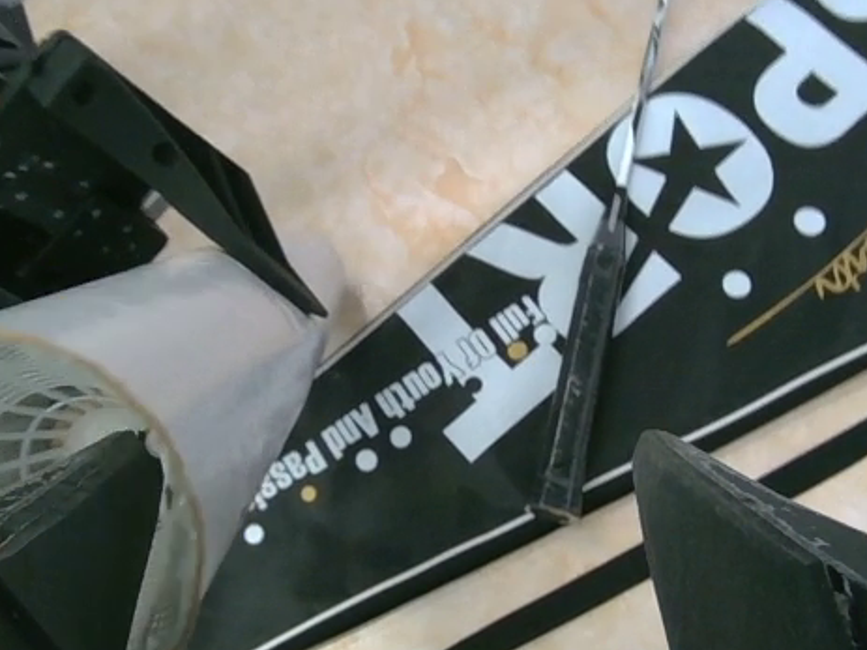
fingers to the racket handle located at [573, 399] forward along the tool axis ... 18.3 centimetres.
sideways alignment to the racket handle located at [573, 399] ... Right 9.4 centimetres.
